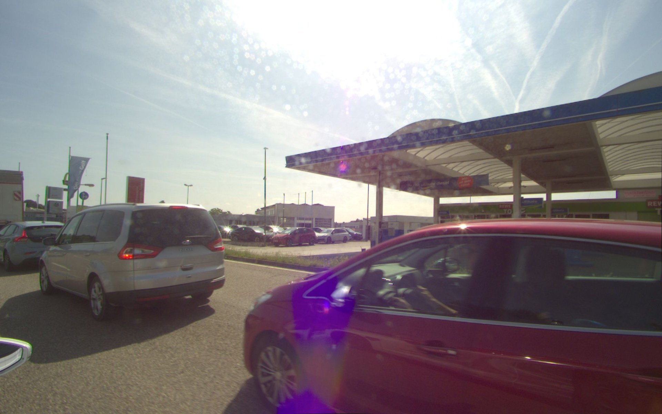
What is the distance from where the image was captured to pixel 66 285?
6014mm

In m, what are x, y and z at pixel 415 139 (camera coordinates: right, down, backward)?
(3.80, -3.19, -15.25)

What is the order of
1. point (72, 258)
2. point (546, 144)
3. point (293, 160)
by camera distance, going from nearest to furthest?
point (72, 258) < point (546, 144) < point (293, 160)

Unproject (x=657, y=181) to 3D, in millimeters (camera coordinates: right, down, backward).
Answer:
(23142, -2178, -24061)

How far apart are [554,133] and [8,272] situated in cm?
1824

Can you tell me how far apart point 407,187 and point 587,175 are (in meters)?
11.0

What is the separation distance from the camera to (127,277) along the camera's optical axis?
4.61 m

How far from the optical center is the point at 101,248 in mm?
4992

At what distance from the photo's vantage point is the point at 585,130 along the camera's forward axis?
12342mm

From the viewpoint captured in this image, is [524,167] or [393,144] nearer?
[393,144]

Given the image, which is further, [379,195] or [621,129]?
[379,195]

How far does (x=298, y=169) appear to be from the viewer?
70.7 feet

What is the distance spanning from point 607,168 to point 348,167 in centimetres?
1424

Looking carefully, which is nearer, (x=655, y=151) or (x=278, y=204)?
(x=655, y=151)

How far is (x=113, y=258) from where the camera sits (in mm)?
4757

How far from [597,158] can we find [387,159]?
1014 cm

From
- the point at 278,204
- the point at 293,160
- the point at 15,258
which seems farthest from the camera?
the point at 278,204

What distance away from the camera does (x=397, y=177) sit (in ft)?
79.8

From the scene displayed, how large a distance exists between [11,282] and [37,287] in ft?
3.85

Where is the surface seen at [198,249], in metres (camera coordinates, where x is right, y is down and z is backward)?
(-2.10, 0.56, -5.35)

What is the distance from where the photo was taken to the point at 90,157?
3142cm

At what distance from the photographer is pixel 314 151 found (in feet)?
63.6

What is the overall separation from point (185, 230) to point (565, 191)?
3210cm
